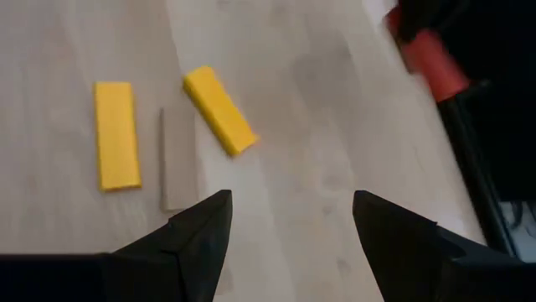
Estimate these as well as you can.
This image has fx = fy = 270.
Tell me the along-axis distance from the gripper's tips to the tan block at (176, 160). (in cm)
roughly 8.8 centimeters
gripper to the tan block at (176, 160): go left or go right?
left
